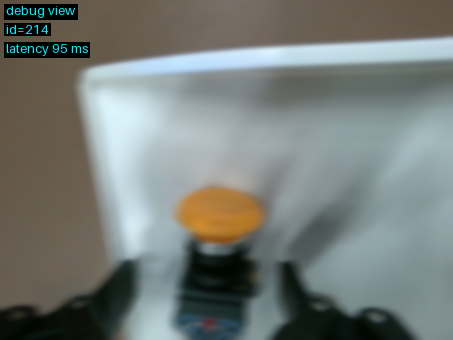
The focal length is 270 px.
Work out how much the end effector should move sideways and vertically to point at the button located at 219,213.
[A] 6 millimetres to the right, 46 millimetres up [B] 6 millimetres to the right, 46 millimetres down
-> [A]
